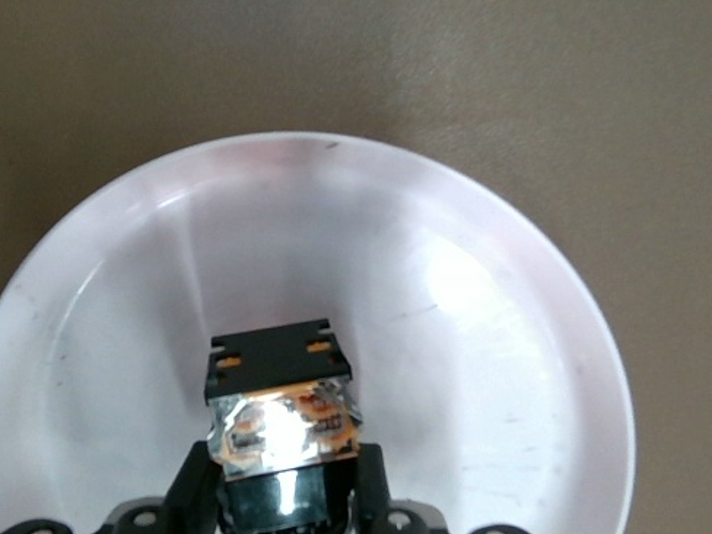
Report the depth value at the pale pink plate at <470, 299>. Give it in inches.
~6.4 inches
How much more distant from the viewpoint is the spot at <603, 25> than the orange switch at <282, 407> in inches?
~0.9 inches
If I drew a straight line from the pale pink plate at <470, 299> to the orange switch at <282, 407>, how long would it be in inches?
~2.5 inches
